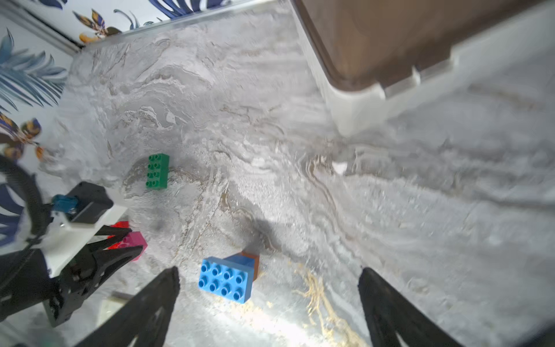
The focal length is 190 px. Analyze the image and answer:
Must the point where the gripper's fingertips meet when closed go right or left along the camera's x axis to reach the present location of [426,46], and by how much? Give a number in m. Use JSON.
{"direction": "right", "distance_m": 0.116}

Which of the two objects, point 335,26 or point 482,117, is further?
point 482,117

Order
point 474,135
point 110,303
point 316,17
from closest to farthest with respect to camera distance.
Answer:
point 316,17
point 474,135
point 110,303

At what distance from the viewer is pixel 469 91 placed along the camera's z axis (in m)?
0.254

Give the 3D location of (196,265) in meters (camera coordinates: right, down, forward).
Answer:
(-0.122, 0.149, 0.325)

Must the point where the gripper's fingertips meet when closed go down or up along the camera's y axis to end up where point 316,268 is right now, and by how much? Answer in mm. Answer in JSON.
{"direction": "down", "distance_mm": 76}

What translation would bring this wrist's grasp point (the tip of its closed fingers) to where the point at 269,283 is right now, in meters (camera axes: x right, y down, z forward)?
(0.000, 0.104, 0.188)

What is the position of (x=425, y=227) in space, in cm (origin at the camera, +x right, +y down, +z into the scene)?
(19.4, 6.7, 24.0)

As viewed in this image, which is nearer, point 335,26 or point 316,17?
point 335,26

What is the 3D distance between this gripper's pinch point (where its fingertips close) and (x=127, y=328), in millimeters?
57

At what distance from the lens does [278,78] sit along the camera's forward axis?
351 millimetres

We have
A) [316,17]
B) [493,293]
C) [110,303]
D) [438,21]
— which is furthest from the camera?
[110,303]

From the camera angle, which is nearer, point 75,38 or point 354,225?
point 354,225

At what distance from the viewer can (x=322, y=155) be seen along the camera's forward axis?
0.298 m

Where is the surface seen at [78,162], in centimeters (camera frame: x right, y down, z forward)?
(-47.0, -1.6, 47.8)

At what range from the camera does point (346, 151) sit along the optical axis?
0.288 metres

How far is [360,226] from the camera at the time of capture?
26.2 cm

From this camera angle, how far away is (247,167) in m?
0.334

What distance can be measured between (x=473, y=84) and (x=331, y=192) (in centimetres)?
22.5

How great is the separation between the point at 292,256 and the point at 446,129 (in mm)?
261

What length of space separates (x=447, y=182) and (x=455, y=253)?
0.079 metres

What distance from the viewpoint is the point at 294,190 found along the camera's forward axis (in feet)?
0.984

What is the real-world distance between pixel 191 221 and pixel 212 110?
20.0 centimetres

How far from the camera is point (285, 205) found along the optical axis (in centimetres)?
30.0

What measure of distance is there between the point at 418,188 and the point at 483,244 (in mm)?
82

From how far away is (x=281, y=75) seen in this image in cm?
35.0

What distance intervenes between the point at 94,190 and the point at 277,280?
0.846 ft
